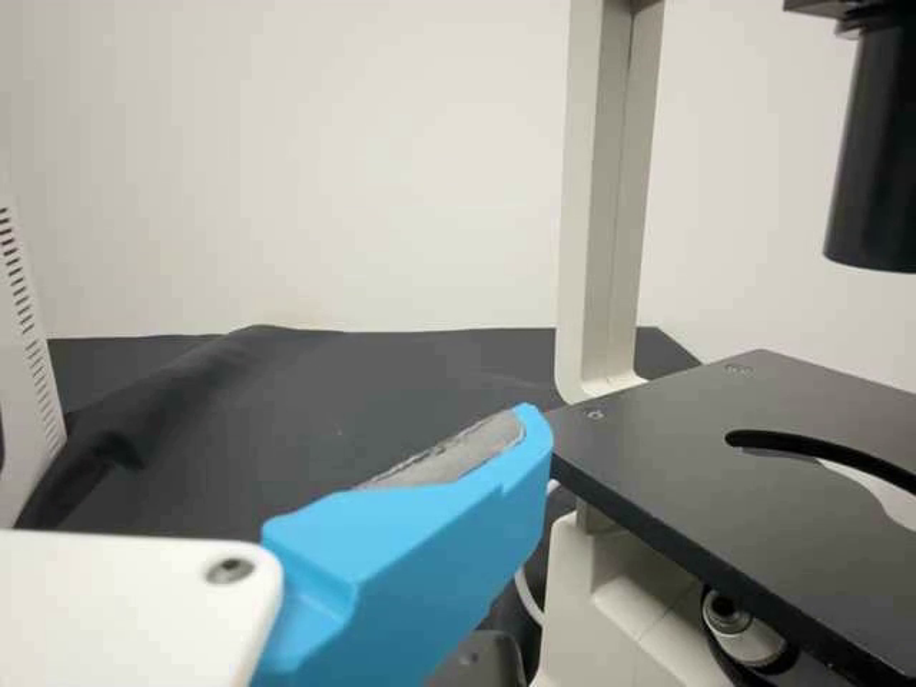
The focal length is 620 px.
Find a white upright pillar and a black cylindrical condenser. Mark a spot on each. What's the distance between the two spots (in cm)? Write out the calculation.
White upright pillar: pixel (601, 199), depth ≈ 31.1 cm
Black cylindrical condenser: pixel (875, 142), depth ≈ 19.4 cm
Difference across the image ≈ 5.8 cm
Depth difference = 31.1 - 19.4 = 11.7 cm
Distance = √(difference across the image² + depth difference²) = √(5.8² + 11.7²) = 13.1 cm
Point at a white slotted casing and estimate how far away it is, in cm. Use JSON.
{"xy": [16, 357], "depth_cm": 52.7}
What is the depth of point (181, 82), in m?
0.946
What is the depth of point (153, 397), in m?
0.709
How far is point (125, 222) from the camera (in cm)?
102.2
